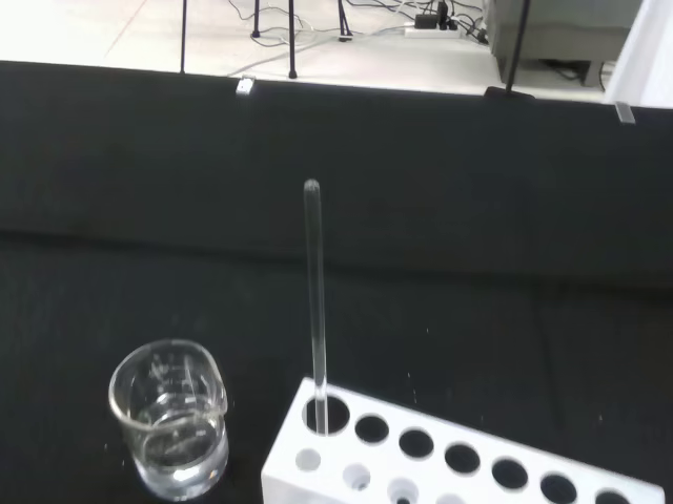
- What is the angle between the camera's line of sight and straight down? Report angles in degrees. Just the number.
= 46
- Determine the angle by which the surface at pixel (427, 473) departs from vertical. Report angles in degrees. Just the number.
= 88
